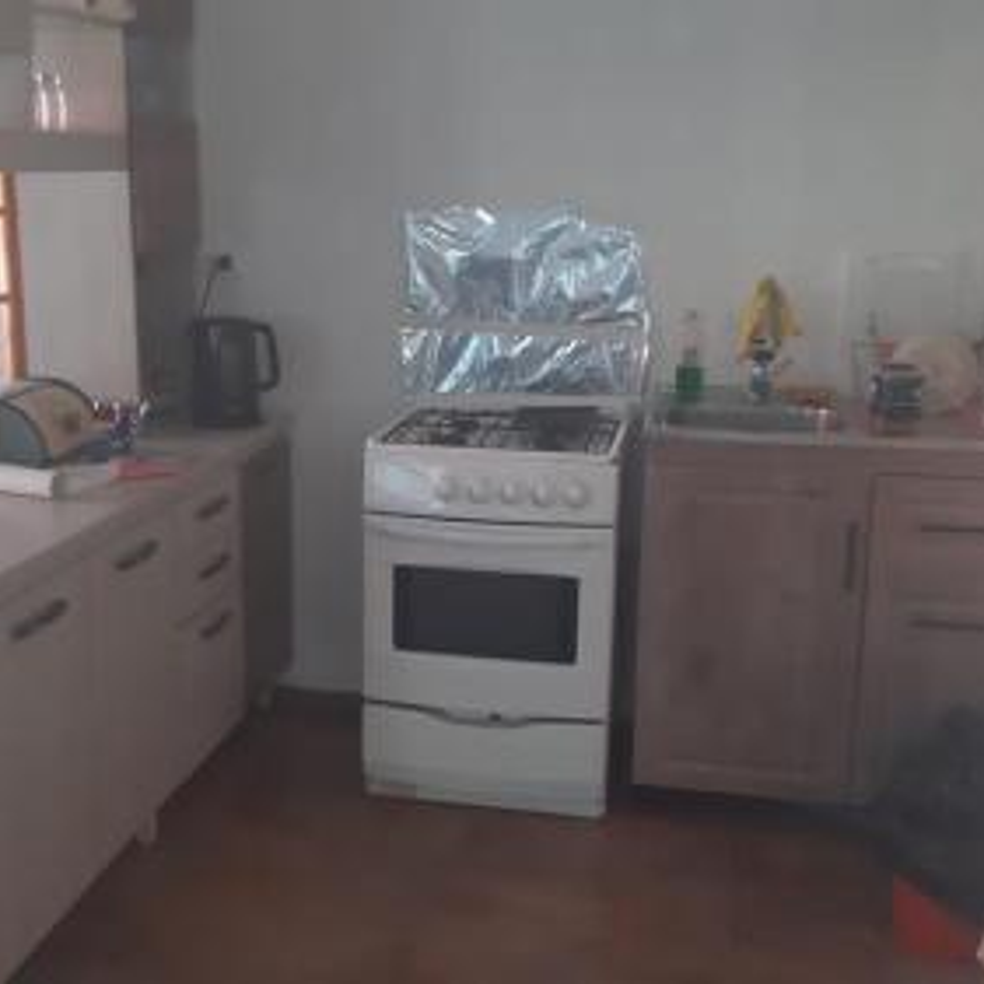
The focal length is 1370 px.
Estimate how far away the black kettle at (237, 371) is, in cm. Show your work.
Edges: (237, 315), (237, 427)
True size ≈ 27.8 cm
Size in the image = 427 − 315 = 112 px
Distance from the camera = focal length × true size / size in the image = 1370 × 27.8 / 112 = 340.1 cm
